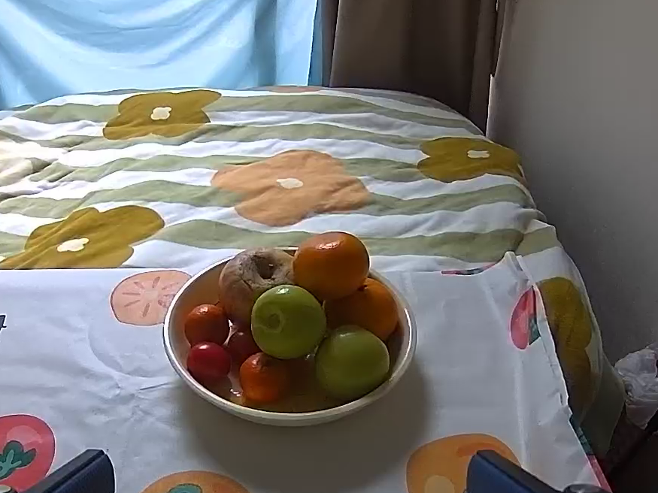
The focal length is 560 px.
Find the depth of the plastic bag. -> 785 millimetres
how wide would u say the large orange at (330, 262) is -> 56 millimetres
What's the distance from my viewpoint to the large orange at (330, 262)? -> 409 millimetres
